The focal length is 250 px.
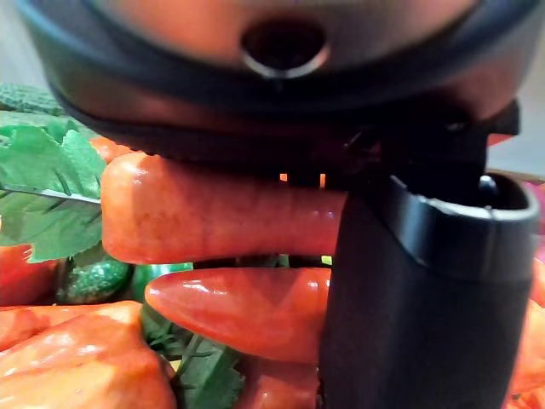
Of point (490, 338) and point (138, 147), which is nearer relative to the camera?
point (490, 338)

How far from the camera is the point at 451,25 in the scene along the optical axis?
36mm

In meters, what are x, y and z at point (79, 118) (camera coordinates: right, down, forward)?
(-0.045, -0.022, 0.056)

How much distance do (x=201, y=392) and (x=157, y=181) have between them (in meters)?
0.07

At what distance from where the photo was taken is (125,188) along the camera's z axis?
0.241 feet

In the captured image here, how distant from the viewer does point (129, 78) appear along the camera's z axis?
0.137ft

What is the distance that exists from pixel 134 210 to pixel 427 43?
78 mm

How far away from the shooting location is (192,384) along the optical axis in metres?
0.09

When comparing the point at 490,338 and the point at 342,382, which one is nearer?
the point at 490,338

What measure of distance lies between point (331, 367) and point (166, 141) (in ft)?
0.23

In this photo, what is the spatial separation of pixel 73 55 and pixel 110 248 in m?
0.06

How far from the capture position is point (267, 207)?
0.08 m

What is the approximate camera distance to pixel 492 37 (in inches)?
1.49

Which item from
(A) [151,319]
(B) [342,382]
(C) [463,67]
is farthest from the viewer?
(A) [151,319]

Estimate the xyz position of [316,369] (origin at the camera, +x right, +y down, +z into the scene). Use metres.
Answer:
(0.011, 0.054, 0.090)

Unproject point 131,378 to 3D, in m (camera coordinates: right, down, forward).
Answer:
(-0.049, 0.052, 0.081)

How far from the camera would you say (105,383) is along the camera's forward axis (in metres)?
0.08

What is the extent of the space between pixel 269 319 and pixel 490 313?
0.06 metres

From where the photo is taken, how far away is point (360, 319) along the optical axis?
0.05 meters

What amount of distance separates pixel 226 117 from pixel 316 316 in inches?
2.50

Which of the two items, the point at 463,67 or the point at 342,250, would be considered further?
the point at 342,250

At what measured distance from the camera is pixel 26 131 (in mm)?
86

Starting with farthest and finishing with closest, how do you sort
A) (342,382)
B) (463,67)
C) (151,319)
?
(151,319), (342,382), (463,67)
